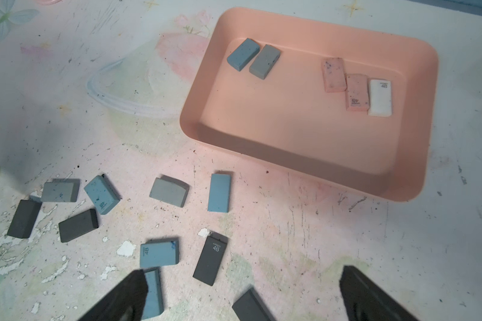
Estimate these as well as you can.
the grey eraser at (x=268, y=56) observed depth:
29 cm
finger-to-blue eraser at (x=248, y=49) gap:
29 cm
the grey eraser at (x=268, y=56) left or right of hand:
Right
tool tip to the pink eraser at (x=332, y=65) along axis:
25 cm
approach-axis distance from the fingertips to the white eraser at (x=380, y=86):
22 cm
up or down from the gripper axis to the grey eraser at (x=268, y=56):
Up
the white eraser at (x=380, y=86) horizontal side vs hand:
Right
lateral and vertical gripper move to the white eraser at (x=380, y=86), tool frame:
Right by 19 cm, up by 5 cm
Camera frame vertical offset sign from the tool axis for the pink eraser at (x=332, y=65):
Up
